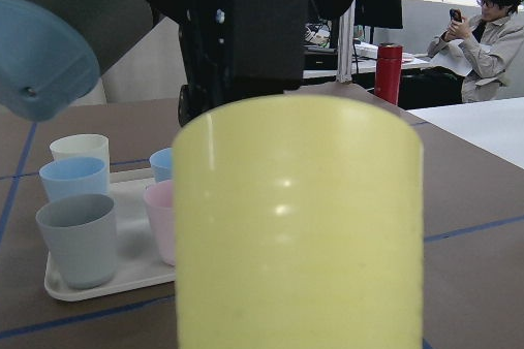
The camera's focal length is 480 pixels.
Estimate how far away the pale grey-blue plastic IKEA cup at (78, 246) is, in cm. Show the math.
Real span ≈ 10.1 cm
Opposite edges: (74, 196), (82, 288)
Span in pixels = √((82 − 74)² + (288 − 196)²) = 92 px
Distance = focal length × real span / span in pixels = 480 × 10.1 / 92 = 52.7 cm
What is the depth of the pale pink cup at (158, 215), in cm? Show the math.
Real span ≈ 8.5 cm
Opposite edges: (157, 183), (161, 257)
Span in pixels = √((161 − 157)² + (257 − 183)²) = 74 px
Distance = focal length × real span / span in pixels = 480 × 8.5 / 74 = 55.1 cm
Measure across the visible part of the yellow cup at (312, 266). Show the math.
Real span ≈ 7.4 cm
Opposite edges: (177, 266), (422, 266)
Span in pixels = 422 − 177 = 245 px
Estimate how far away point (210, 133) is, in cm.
13.5
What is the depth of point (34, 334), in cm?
45.3
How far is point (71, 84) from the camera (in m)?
0.350
